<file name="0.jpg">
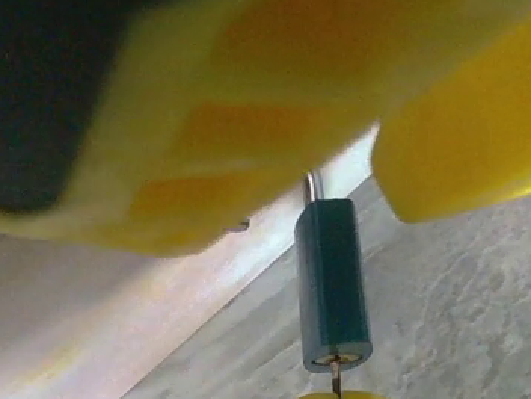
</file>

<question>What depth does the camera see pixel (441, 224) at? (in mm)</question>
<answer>156 mm</answer>
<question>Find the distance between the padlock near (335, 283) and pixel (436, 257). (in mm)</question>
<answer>64 mm</answer>
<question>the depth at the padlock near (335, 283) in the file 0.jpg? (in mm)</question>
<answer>97 mm</answer>
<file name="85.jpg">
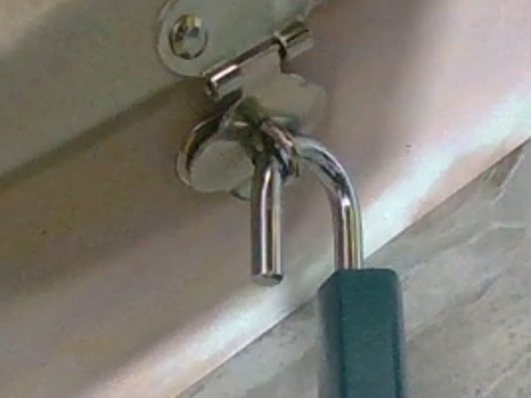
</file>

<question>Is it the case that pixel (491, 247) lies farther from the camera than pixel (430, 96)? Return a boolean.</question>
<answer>True</answer>
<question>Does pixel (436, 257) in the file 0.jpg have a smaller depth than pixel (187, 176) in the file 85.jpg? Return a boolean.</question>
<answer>False</answer>
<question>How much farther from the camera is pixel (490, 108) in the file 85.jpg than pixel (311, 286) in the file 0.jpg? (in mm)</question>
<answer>58 mm</answer>
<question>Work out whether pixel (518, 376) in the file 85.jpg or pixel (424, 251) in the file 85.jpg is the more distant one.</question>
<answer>Pixel (424, 251) in the file 85.jpg</answer>
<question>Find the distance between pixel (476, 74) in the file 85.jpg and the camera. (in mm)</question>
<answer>144 mm</answer>
